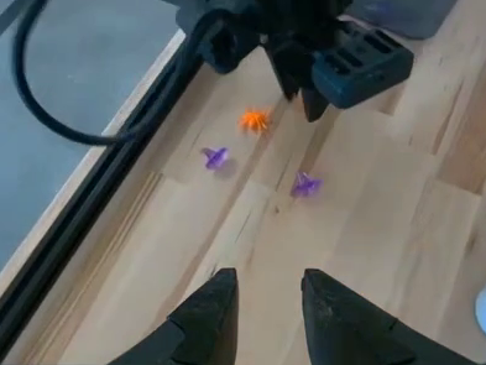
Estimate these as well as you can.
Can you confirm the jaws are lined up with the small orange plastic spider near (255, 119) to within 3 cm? yep
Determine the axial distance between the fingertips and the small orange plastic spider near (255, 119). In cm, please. 27.0 cm
